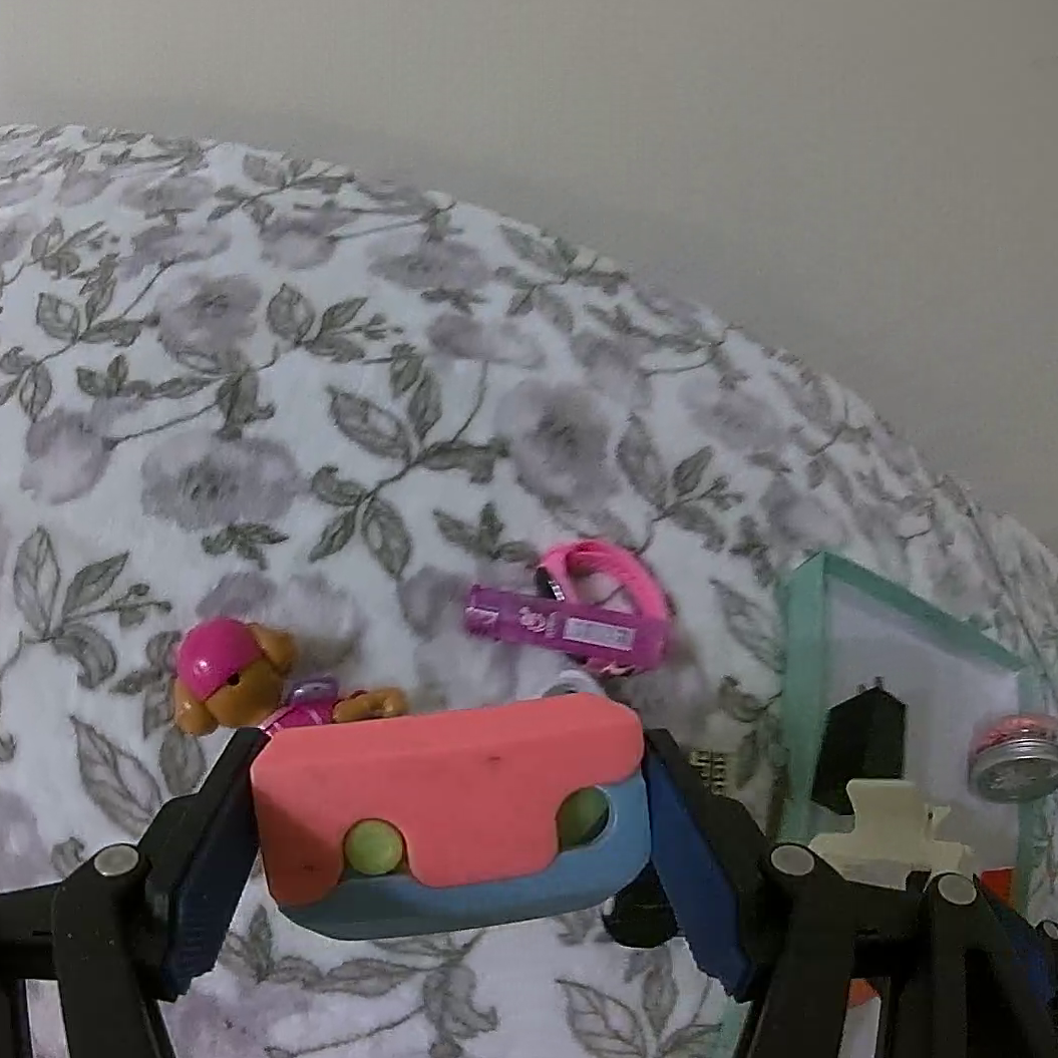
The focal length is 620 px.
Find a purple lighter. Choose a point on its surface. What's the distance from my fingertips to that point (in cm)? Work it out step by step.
Where the fingertips would meet: pixel (446, 740), depth ~ 13.1 cm
Purple lighter: pixel (508, 616), depth ~ 24.4 cm
Ahead = object depth - fingertip depth = 24.4 - 13.1 = 11.3 cm
Right of the fingertips ~ 2.4 cm
Down from the fingertips ~ -2.0 cm
Total distance = sqrt(ahead**2 + right**2 + down**2) = sqrt(11.3**2 + 2.4**2 + (-2.0)**2) = 11.7 cm
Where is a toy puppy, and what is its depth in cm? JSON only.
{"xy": [236, 666], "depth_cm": 19.6}
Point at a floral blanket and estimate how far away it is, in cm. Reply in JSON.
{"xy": [90, 394], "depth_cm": 27.0}
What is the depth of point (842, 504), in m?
0.34
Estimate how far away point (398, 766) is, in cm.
10.0
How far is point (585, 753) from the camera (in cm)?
10.1
